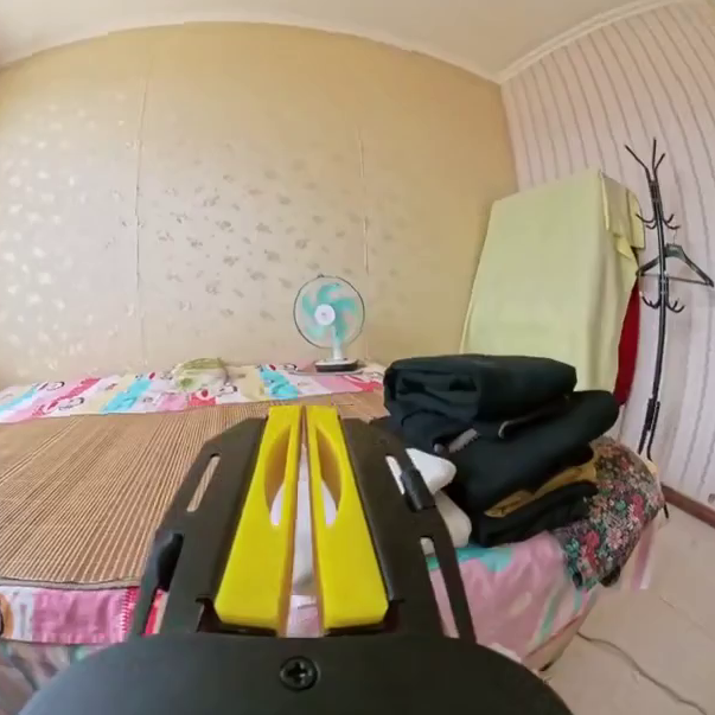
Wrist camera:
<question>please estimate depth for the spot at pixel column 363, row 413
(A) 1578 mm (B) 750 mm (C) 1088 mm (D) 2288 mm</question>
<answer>C</answer>
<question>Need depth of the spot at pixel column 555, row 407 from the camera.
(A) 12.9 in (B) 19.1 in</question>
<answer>B</answer>
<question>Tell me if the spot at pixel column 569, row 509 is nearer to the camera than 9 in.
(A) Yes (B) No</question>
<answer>B</answer>
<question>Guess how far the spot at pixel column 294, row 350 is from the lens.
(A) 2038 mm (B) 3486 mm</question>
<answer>A</answer>
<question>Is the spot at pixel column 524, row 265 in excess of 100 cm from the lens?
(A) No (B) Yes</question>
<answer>B</answer>
